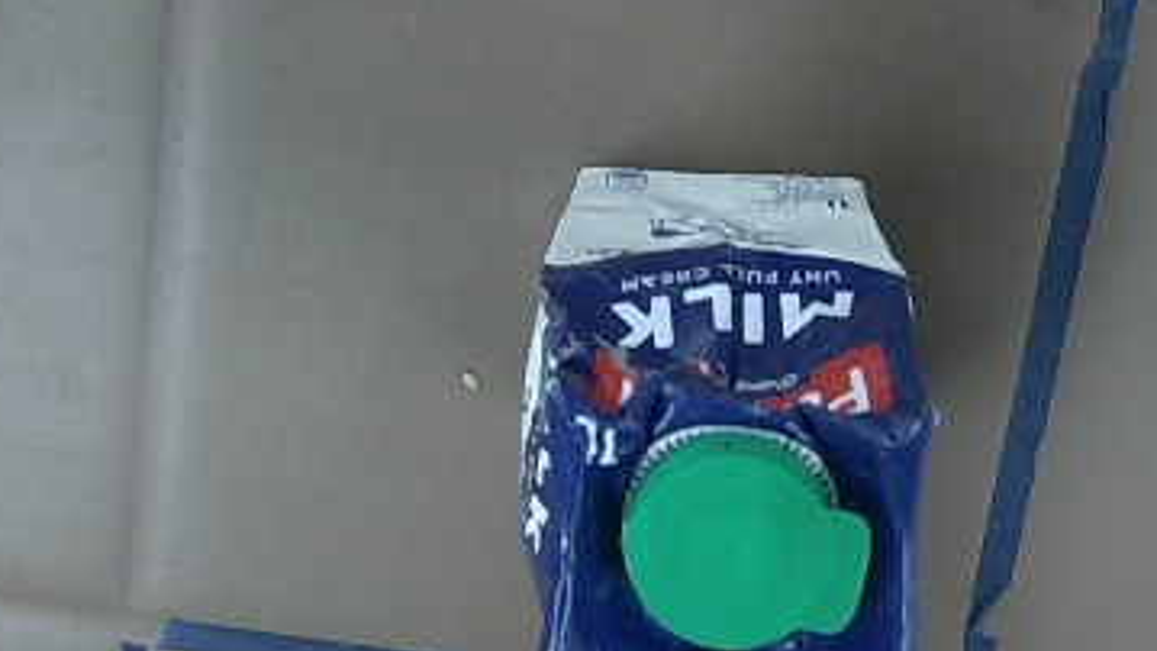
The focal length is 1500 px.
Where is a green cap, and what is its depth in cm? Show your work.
Pixel: (739, 546)
Edges: (623, 538), (868, 538)
Span in the image = 868 - 623 = 245 px
Real span ≈ 3.5 cm
Distance from the camera = focal length * real span / span in the image = 1500 * 3.5 / 245 = 21.4 cm
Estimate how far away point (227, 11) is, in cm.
38.5
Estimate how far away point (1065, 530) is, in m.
0.409
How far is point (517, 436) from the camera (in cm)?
40.9
